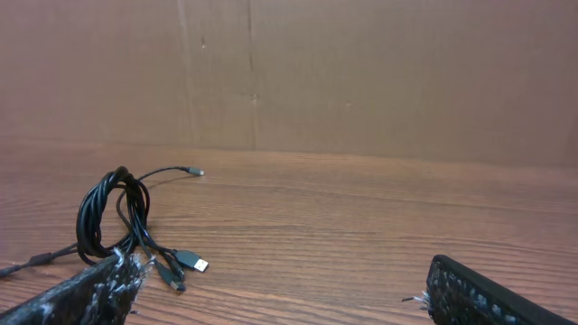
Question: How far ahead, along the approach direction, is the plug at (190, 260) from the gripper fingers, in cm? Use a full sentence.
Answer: Ignoring sideways offset, the plug at (190, 260) is ahead of the fingertips along the approach axis by 18.9 centimetres.

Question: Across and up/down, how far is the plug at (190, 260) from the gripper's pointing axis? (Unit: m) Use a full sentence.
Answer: Aligning the claw with the plug at (190, 260) in the end effector's frame takes 0.114 metres to the left and 0.176 metres down.

